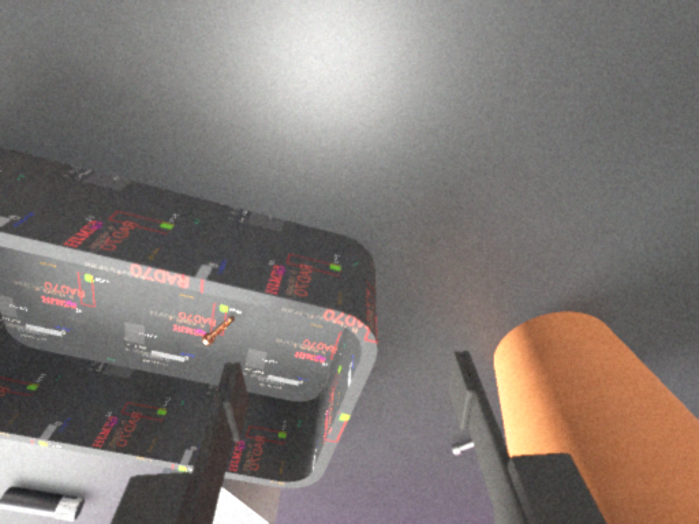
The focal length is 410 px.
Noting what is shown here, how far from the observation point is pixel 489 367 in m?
0.208

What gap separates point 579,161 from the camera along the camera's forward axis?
0.146m

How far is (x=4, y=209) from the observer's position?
0.124 metres

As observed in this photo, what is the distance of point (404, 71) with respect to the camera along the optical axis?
13.2 cm

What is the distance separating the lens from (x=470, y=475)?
26.5 centimetres

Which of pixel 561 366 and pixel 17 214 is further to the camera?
pixel 561 366

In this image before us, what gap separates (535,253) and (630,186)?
40 mm

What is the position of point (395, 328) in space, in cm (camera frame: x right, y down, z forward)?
(2.2, 3.2, 19.5)

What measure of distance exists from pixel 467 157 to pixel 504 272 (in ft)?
0.182

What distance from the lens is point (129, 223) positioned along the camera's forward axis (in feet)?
0.443

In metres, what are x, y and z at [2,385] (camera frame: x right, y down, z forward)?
(-0.160, 0.057, 0.188)

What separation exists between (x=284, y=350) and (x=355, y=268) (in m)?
0.073

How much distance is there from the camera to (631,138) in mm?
141

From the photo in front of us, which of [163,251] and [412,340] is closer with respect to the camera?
[163,251]

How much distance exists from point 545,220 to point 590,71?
5.4cm

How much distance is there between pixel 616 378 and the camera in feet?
0.482

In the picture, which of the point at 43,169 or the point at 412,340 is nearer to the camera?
the point at 43,169
